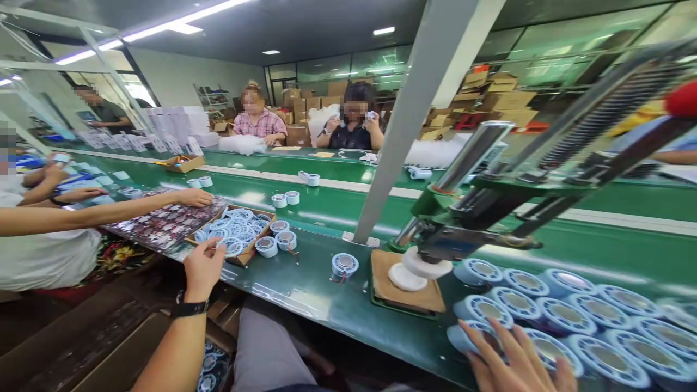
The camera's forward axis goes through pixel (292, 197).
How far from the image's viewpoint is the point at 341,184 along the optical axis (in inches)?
32.54

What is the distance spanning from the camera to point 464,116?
11.256ft

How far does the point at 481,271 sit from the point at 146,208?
928mm

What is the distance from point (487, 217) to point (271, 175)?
0.783 metres

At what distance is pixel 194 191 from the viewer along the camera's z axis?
656mm

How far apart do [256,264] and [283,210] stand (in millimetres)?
306

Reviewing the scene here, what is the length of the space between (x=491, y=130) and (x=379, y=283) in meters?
0.385

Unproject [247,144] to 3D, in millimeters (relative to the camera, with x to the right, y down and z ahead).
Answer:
(-355, -546, 1339)

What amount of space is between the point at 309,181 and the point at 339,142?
686 mm

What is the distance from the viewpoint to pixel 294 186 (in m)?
0.882

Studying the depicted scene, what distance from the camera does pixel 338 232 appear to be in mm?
541

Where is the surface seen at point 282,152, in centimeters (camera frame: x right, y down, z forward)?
(-7.6, -45.9, 132.7)

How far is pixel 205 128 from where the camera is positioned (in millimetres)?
1619

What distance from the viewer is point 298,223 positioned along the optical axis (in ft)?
1.925

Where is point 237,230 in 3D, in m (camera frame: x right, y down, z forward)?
(-0.155, 0.125, 0.485)

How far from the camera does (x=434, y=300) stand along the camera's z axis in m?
0.331

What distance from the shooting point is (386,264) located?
393 millimetres
